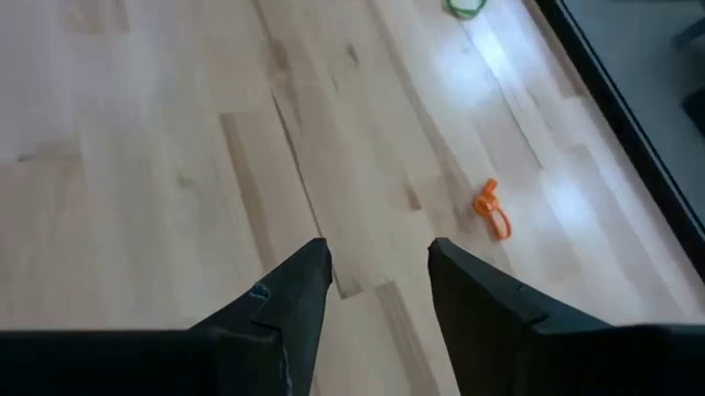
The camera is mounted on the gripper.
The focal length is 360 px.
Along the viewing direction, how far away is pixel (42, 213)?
208 mm
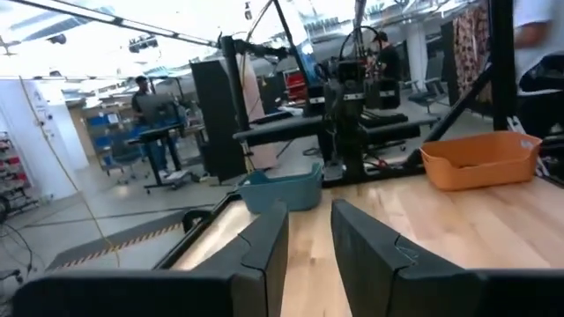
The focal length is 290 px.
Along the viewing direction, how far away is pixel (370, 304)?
70 mm
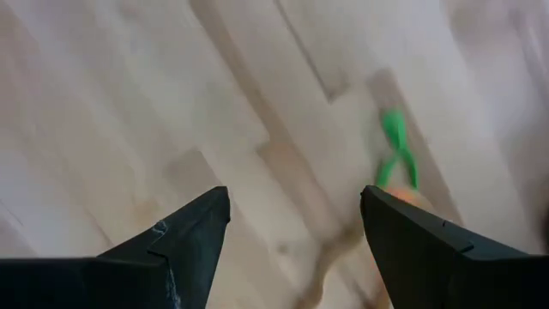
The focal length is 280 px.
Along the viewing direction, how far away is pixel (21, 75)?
166 mm
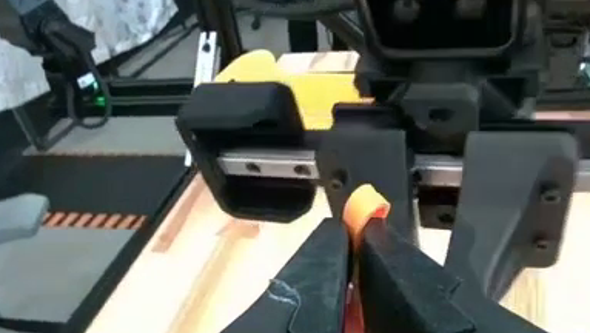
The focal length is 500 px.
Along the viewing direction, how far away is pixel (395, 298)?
75 mm
